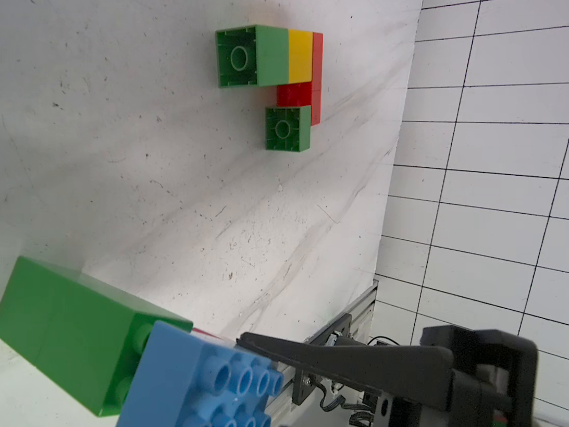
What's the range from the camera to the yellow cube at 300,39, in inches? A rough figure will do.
10 inches

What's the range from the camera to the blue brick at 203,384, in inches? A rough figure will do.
4 inches

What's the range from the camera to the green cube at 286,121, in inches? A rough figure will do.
11 inches

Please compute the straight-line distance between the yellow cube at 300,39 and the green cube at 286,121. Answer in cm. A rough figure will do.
5 centimeters

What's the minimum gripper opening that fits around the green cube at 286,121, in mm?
36 millimeters

